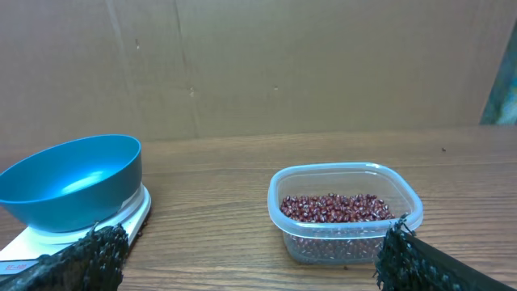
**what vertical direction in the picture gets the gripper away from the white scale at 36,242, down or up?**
up

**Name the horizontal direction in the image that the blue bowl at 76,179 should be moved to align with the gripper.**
right

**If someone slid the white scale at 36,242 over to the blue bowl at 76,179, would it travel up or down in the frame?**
up

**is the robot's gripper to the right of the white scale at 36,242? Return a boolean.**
true

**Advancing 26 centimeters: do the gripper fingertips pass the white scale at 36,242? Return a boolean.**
true

